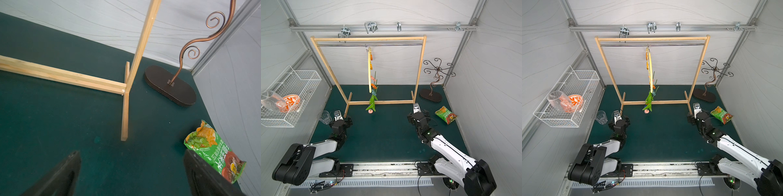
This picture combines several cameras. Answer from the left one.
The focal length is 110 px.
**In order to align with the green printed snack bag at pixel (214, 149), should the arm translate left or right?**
right

